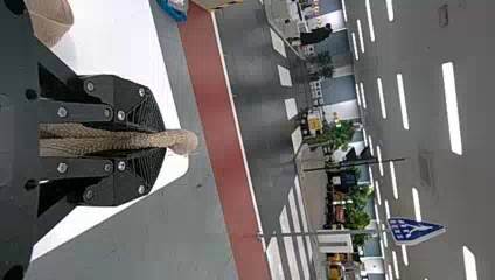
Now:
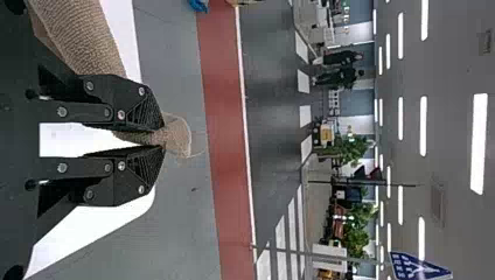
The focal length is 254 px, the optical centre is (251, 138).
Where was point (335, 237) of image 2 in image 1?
[337, 222]
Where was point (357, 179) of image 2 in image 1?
[349, 161]
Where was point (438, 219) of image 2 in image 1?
[429, 186]
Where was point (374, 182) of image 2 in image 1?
[365, 161]
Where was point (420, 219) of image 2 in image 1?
[414, 190]
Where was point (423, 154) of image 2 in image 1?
[406, 128]
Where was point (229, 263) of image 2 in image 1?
[241, 253]
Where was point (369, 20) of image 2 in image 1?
[339, 8]
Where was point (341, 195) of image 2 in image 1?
[337, 181]
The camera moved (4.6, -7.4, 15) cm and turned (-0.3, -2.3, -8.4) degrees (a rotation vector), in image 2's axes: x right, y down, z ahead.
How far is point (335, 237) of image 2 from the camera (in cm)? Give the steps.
In image 1: (337, 222)
Lens distortion: small
With the camera's turn undone = (337, 222) rotated by (0.3, 2.3, 8.4) degrees = (335, 234)
Disparity in y = 234 - 237 = -3 px, too small to triangulate
Depth ≈ 1030.3 cm
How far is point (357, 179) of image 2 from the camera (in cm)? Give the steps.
In image 1: (349, 161)
Lens distortion: small
With the camera's turn undone = (349, 161) rotated by (0.3, 2.3, 8.4) degrees = (356, 175)
Disparity in y = 175 - 179 = -4 px, too small to triangulate
Depth ≈ 613.7 cm
